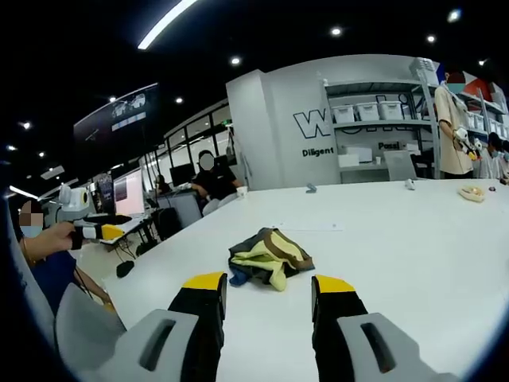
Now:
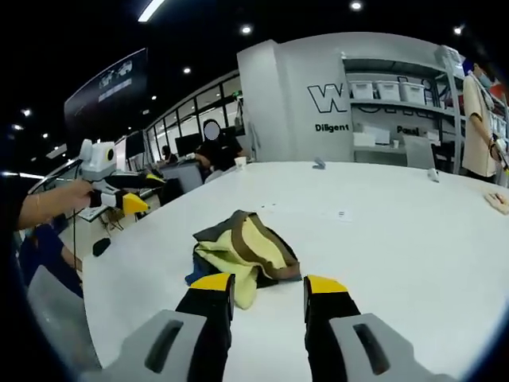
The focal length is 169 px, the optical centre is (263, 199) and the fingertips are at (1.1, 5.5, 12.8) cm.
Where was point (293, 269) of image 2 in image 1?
[307, 261]
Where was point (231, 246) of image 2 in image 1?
[267, 250]
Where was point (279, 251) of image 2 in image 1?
[298, 249]
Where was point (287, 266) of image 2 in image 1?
[304, 260]
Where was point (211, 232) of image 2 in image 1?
[243, 246]
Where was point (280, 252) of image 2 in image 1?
[298, 250]
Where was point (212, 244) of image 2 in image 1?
[248, 253]
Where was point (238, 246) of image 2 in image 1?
[272, 249]
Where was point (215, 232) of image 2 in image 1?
[246, 245]
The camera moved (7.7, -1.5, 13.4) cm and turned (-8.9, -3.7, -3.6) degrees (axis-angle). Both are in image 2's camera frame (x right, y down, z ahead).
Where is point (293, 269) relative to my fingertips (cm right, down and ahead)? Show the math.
In image 1: (307, 261)
Lens distortion: too large to triangulate
Depth: about 24.9 cm
Right of the camera: about 4.7 cm
Down from the camera: about 11.1 cm
Offset = (right, down, depth) - fingertips = (4.7, 11.1, 24.9) - (1.1, 5.5, 12.8) = (3.6, 5.6, 12.1) cm
Between the fingers? no
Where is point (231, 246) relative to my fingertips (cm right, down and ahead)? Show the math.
In image 1: (267, 250)
Lens distortion: small
Corrected for the turn = (267, 250) rotated by (8.9, 3.7, 3.6) degrees = (275, 223)
Parallax in x = 275 - 231 = 44 px
Pixels from centre = 275 - 263 = 12 px
Depth = (focal length * move right - pixels from centre * move ahead) / parallax = (169 * 7.7 - 12 * 13.4) / 44 = (1301.3 - 160.8) / 44 = 1140.5 / 44 = 25.9 cm
Right of the camera: about -5.2 cm
Down from the camera: about 7.5 cm
Offset = (right, down, depth) - fingertips = (-5.2, 7.5, 25.9) - (1.1, 5.5, 12.8) = (-6.3, 2.0, 13.1) cm
Between the fingers? no
